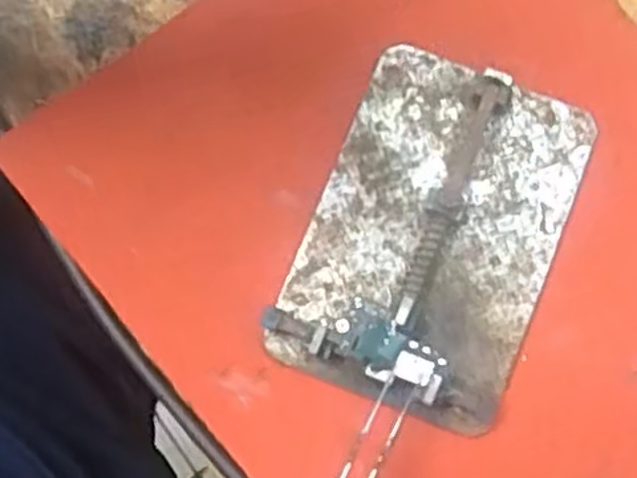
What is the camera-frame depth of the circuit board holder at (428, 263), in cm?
28.0
